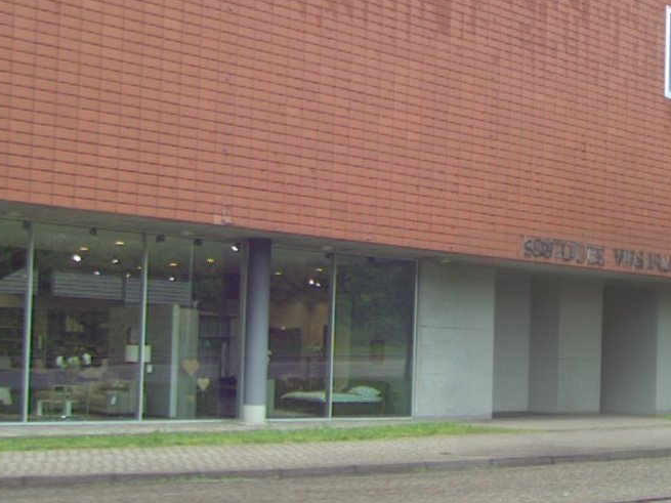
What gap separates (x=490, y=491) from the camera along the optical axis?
1025 centimetres

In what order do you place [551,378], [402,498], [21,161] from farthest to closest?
[551,378]
[21,161]
[402,498]

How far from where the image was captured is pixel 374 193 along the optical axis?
23123 mm

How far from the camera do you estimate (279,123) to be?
2164 centimetres

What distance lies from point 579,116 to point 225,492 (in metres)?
19.7

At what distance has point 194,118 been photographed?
20462 millimetres

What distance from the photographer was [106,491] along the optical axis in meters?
10.4

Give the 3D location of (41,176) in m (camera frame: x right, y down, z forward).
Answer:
(-5.33, -1.29, 18.50)

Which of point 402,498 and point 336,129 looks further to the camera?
point 336,129

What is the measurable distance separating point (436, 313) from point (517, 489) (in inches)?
646

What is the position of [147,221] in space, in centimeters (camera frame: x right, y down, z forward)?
(-403, -59, 2175)

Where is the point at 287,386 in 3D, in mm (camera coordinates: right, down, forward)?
(-1255, 3441, 26487)

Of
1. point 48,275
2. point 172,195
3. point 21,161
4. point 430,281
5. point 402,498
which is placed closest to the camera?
point 402,498

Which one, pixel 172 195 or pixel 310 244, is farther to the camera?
pixel 310 244

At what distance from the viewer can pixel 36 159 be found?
1850 centimetres

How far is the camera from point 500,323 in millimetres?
27705

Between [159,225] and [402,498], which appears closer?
[402,498]

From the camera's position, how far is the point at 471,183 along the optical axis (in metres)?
24.9

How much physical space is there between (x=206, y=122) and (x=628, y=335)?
16.8 metres

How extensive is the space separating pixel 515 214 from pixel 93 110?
1129cm

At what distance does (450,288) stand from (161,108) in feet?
33.7

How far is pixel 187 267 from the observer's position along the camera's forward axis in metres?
35.6

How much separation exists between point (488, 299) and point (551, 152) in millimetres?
4090
